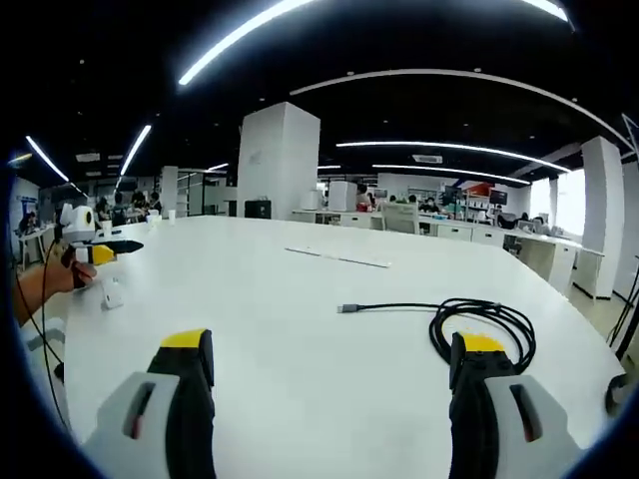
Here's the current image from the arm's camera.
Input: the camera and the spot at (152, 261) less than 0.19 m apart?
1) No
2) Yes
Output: 1
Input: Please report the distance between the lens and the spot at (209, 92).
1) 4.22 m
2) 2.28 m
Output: 2
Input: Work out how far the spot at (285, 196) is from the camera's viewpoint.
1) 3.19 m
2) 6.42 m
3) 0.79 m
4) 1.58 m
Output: 1
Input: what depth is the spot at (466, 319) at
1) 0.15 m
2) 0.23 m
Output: 2
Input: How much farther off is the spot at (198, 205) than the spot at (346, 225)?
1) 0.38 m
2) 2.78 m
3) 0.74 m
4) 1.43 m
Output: 2
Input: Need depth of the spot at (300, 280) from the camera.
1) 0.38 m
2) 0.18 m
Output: 1
